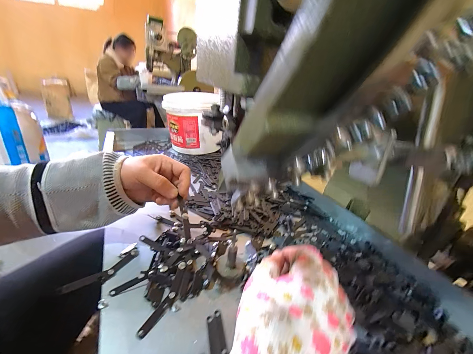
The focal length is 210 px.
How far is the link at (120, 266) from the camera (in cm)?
28.5
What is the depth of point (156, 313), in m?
0.23
